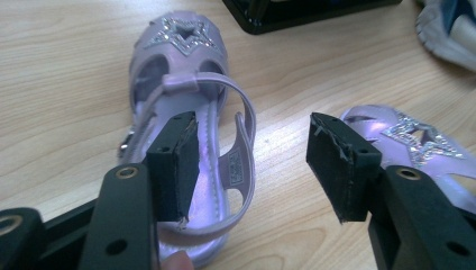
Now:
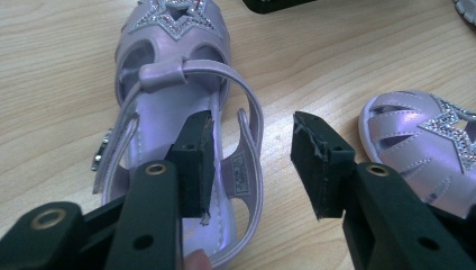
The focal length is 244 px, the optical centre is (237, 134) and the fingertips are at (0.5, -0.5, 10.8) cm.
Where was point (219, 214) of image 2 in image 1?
[216, 202]
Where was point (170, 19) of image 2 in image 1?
[180, 38]
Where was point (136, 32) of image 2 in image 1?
[151, 47]
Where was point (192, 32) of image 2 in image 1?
[199, 49]
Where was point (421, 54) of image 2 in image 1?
[389, 75]
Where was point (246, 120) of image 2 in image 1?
[242, 121]
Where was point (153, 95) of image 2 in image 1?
[170, 98]
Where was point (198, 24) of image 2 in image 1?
[202, 43]
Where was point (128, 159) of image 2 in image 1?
[139, 154]
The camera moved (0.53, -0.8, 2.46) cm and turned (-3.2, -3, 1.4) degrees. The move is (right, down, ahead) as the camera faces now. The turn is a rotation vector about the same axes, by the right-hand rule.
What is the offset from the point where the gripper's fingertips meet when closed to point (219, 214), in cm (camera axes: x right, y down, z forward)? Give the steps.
Same point in image 1: (216, 202)
Lens distortion: small
Without the rotation = (216, 202) rotated by (3.2, 3, -1.4) degrees = (231, 188)
Parallax in y = 188 - 214 = -26 px
Pixels from centre = 188 - 134 = 54 px
Depth = (focal length * move down - pixels from centre * move ahead) / parallax = (244 * (-0.8) - 54 * 2.46) / (-26) = (-195.2 - 132.84) / (-26) = -328.04 / (-26) = 12.6 cm
Right of the camera = (x - centre x) * depth / focal length = (219 - 237) * 12.6 / 244 = -0.9 cm
Down from the camera = (y - centre y) * depth / focal length = (214 - 134) * 12.6 / 244 = 4.1 cm
From the fingertips = (right, down, depth) - fingertips = (-0.9, 4.1, 12.6) - (0.5, -0.5, 10.8) = (-1.4, 4.6, 1.8) cm
If I closed now, would that point be between the fingertips? no
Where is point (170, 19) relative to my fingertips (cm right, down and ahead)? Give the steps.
Same point in image 1: (180, 38)
Lens distortion: small
Without the rotation = (180, 38) rotated by (3.2, 3, -1.4) degrees = (190, 24)
Parallax in x = 190 - 170 = 20 px
Pixels from centre = 190 - 237 = -47 px
Depth = (focal length * move right - pixels from centre * move ahead) / parallax = (244 * 0.53 - (-47) * 2.46) / 20 = (129.32 - (-115.62)) / 20 = 244.94 / 20 = 12.2 cm
Right of the camera = (x - centre x) * depth / focal length = (170 - 237) * 12.2 / 244 = -3.4 cm
Down from the camera = (y - centre y) * depth / focal length = (19 - 134) * 12.2 / 244 = -5.8 cm
From the fingertips = (right, down, depth) - fingertips = (-3.4, -5.8, 12.2) - (0.5, -0.5, 10.8) = (-3.9, -5.3, 1.4) cm
If I closed now, would that point be between the fingertips? no
